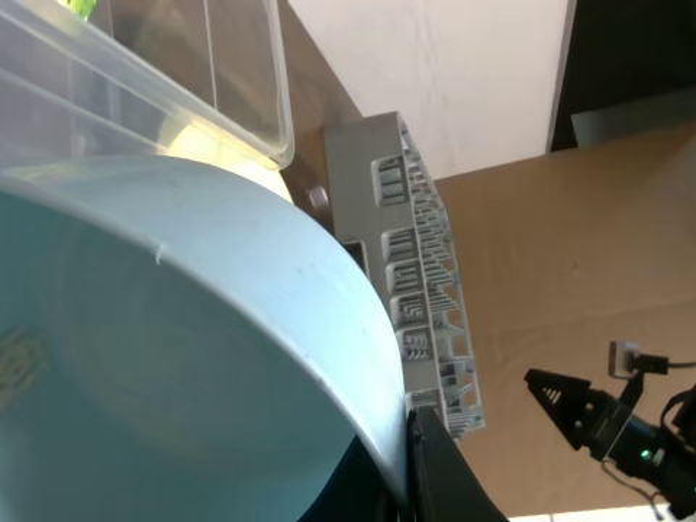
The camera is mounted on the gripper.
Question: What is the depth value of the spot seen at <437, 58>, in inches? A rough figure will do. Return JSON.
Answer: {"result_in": 29}

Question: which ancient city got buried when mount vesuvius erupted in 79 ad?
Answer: pompeii was buried by that eruption, along with nearby towns like herculaneum.

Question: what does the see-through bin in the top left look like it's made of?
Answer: clear plastic

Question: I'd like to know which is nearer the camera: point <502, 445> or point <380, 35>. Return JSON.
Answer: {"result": "point <380, 35>"}

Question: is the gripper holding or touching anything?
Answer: yes, its black fingers seem to be gripping the rim of the pale blue container.

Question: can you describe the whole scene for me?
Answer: a big pale blue rounded container fills the lower left, with a clear bin above it and a grey slotted rack-like piece behind it. a brown surface stretches across the right side, where a black robotic-looking device with cables and a small green light is visible. there are white and dark areas toward the top right.

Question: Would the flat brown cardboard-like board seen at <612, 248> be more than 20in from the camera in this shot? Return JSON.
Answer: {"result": true}

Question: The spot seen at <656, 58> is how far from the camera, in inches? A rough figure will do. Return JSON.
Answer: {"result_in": 33}

